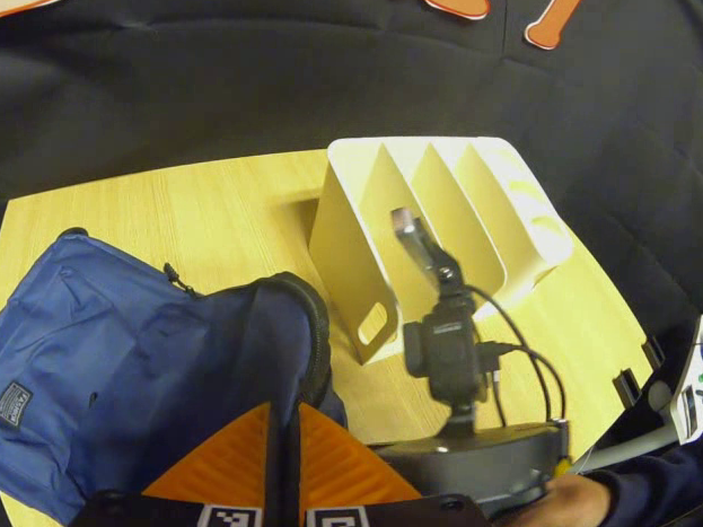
which is deeper point 121,278 or point 172,202
Answer: Point 172,202.
which is deeper point 137,157 or point 385,7
Answer: Point 137,157.
which is deeper point 283,413 or point 365,160
Answer: Point 365,160.
How far does point 543,214 lie from the point of view of this shot, in cm?
Answer: 50.1cm.
Length of the straight line joining point 365,160 and point 172,202, in cm?
Answer: 31.5cm.
How far do you reckon point 543,214 is from point 137,157, in cm?
Answer: 65.1cm.
Next, the distance between point 121,278 and point 283,413. (in cm)
Answer: 26.8cm.
